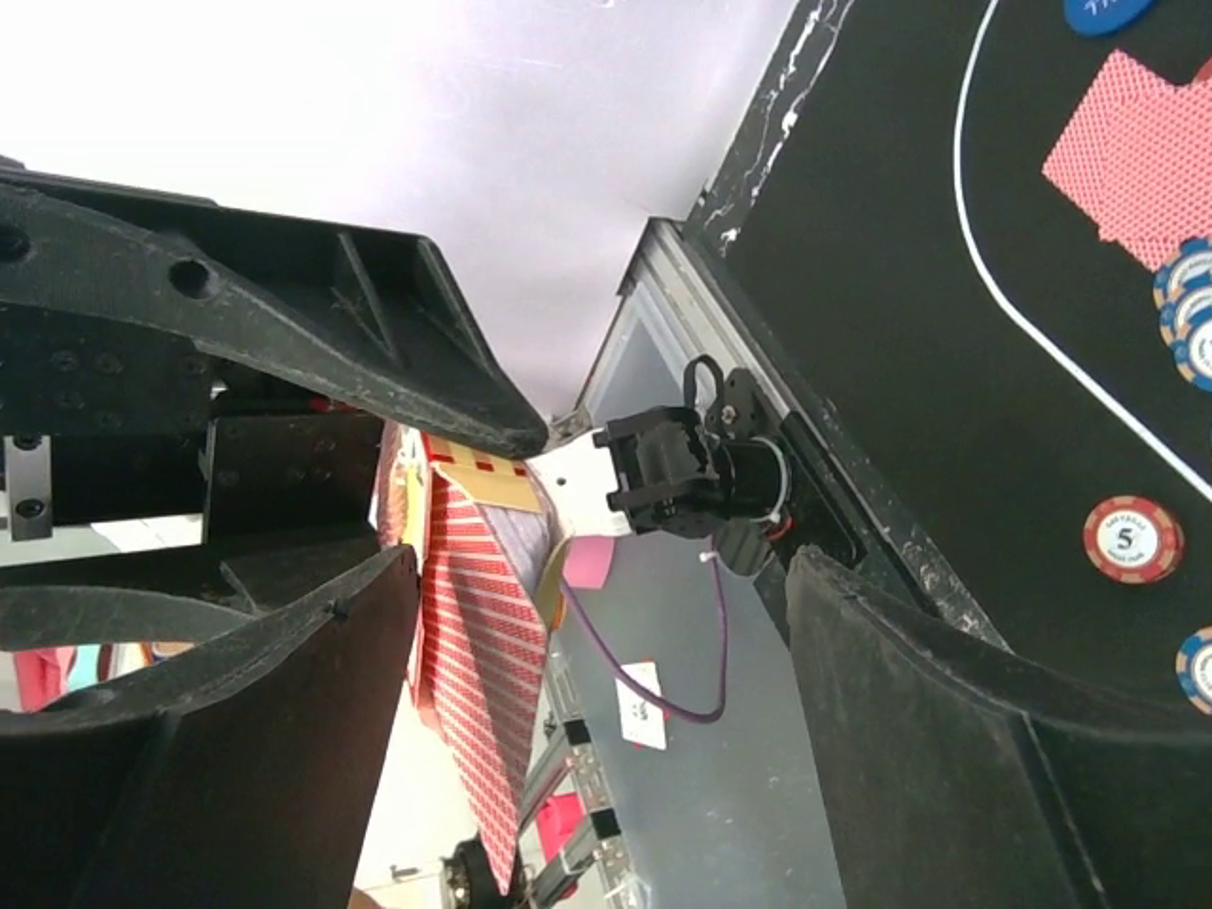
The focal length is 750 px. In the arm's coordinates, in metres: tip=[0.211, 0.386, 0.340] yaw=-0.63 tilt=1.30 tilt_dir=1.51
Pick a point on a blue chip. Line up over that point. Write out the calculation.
Blue chip: at (1167, 279)
Going straight down, the gripper lands at: (599, 560)
Offset right in the picture ≈ -0.039 m (as if seen from straight overhead; perspective puts the point's pixel right of the landing spot)
Offset up in the picture ≈ 0.119 m
Picture right, in the arm's axes = (cos(yaw), sin(yaw)) = (cos(-0.63), sin(-0.63)) = (0.808, -0.589)
Picture up, in the arm's axes = (-sin(yaw), cos(yaw)) = (0.589, 0.808)
Move = offset right × picture right + offset up × picture up = -0.039 × (0.808, -0.589) + 0.119 × (0.589, 0.808) = (0.039, 0.119) m
New position = tip + move = (0.211, 0.386) + (0.039, 0.119) = (0.250, 0.505) m
Length of the move = √(0.039² + 0.119²) = 0.125 m
Lined up to begin with (within 0.02 m)? 0.125 ≥ 0.02, so no
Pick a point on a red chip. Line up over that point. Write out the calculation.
Red chip: at (1133, 540)
Going straight down, the gripper lands at: (599, 560)
Offset right in the picture ≈ -0.059 m (as if seen from straight overhead; perspective puts the point's pixel right of the landing spot)
Offset up in the picture ≈ 0.000 m
Picture right, in the arm's axes = (cos(yaw), sin(yaw)) = (cos(-0.63), sin(-0.63)) = (0.808, -0.589)
Picture up, in the arm's axes = (-sin(yaw), cos(yaw)) = (0.589, 0.808)
Move = offset right × picture right + offset up × picture up = -0.059 × (0.808, -0.589) + 0.000 × (0.589, 0.808) = (-0.048, 0.035) m
New position = tip + move = (0.211, 0.386) + (-0.048, 0.035) = (0.163, 0.421) m
Length of the move = √((-0.048)² + 0.035²) = 0.059 m
Lined up to begin with (within 0.02 m)? 0.059 ≥ 0.02, so no
